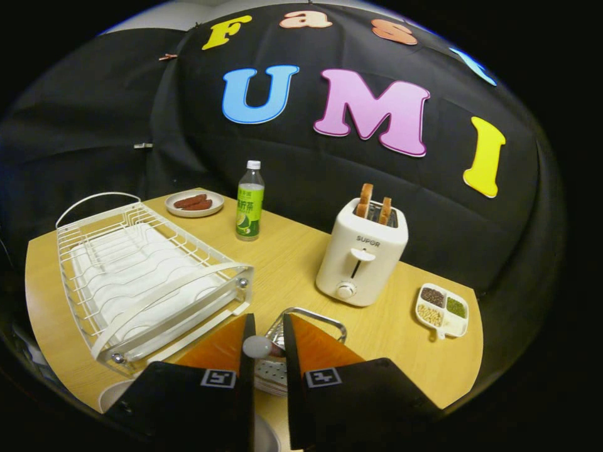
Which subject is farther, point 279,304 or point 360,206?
point 360,206

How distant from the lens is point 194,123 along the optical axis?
702mm

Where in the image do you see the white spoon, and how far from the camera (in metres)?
(257,346), 0.088 metres

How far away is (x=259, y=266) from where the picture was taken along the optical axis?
0.390 m

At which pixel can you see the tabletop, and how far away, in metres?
(297, 251), 0.474 metres

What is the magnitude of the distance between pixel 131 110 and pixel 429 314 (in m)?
1.365

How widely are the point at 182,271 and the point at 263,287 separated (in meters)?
0.150

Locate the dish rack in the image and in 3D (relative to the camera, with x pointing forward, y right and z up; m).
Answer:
[140, 276], at (0.267, -0.277, -0.100)

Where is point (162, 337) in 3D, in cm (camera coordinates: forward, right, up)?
(17.4, -16.6, -16.0)

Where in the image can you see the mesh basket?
(272,373)

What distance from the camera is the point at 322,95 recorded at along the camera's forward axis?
521mm

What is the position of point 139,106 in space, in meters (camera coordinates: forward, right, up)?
(0.595, -0.750, 0.708)

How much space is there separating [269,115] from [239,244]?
0.503 metres

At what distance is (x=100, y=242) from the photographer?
0.306 metres

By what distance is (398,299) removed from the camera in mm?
364

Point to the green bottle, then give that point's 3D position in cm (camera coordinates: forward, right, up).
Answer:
(249, 202), at (42.5, -10.9, 5.8)

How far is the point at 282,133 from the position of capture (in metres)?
0.612

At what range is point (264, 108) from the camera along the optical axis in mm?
593

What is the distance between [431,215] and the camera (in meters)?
0.556

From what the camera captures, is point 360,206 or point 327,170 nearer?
point 360,206

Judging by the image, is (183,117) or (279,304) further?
(183,117)

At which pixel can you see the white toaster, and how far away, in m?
[362,254], 0.283 m

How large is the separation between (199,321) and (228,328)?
0.158 m
